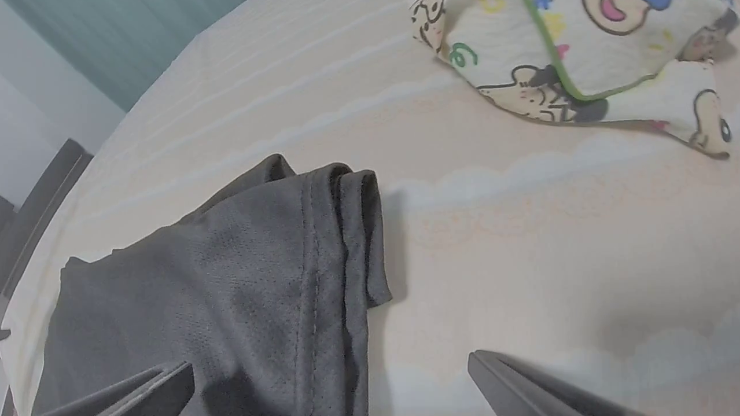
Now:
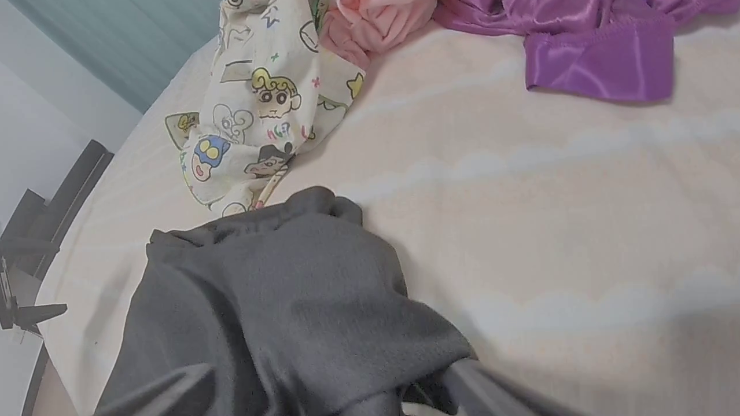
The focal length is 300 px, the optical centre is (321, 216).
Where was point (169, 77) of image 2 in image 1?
[162, 72]
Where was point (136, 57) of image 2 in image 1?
[126, 48]
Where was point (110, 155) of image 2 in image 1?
[88, 155]
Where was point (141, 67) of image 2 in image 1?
[130, 60]
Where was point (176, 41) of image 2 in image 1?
[173, 30]
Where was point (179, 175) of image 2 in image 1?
[311, 105]
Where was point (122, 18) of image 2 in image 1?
[114, 3]
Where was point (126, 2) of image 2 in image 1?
out of view
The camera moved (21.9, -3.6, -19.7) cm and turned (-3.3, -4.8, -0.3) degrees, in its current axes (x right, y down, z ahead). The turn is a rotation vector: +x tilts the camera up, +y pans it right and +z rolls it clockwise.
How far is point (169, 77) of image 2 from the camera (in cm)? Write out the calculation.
In image 1: (162, 72)
Lens distortion: too large to triangulate
Depth ≈ 200.4 cm
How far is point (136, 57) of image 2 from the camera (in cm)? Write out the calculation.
In image 1: (126, 48)
Lens distortion: too large to triangulate
Depth ≈ 185.8 cm
